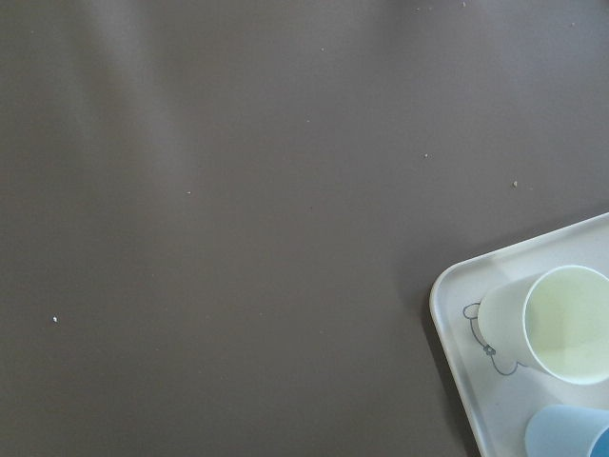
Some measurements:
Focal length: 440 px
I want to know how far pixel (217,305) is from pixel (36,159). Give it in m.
Approx. 0.185 m
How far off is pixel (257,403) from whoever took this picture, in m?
Approx. 0.338 m
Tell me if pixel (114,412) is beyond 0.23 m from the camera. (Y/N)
Y
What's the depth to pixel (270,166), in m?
Approx. 0.369 m
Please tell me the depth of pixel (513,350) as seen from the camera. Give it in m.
Approx. 0.306 m
